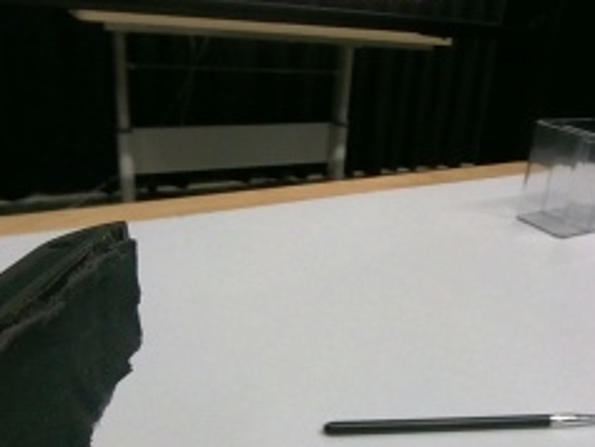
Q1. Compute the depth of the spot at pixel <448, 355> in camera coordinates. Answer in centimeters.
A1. 32 centimeters

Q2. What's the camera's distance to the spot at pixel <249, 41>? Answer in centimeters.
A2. 205 centimeters

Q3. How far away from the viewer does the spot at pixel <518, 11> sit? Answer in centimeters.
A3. 158 centimeters

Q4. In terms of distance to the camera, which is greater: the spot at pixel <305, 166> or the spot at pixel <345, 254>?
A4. the spot at pixel <305, 166>

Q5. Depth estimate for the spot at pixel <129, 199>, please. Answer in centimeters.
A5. 176 centimeters

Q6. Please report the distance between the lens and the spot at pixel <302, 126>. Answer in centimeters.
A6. 200 centimeters

